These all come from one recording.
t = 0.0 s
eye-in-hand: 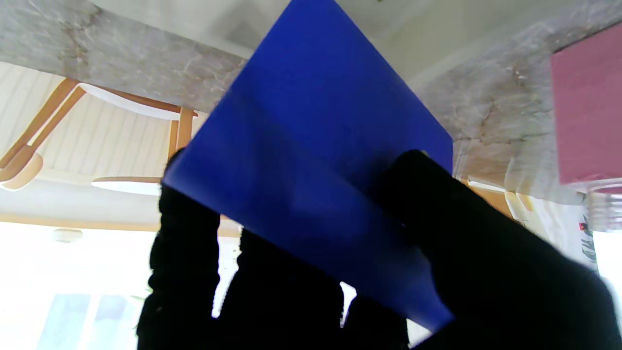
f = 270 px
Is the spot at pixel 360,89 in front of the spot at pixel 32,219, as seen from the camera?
Yes.
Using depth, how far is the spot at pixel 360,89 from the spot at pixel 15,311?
0.367 m.
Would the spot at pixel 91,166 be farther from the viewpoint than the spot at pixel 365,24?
Yes.
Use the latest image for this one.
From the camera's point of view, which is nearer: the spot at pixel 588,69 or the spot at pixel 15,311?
The spot at pixel 588,69.
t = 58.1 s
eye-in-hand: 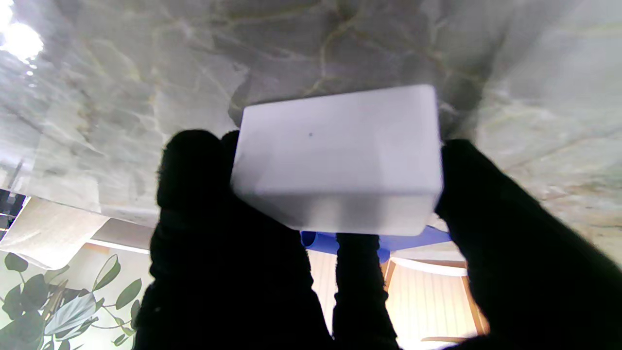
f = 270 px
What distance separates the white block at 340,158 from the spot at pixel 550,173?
0.098 m.
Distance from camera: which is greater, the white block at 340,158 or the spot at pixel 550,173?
The spot at pixel 550,173.
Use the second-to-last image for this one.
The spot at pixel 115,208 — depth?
0.308 m.
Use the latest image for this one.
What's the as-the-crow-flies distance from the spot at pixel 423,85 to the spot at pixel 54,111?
0.134 m.
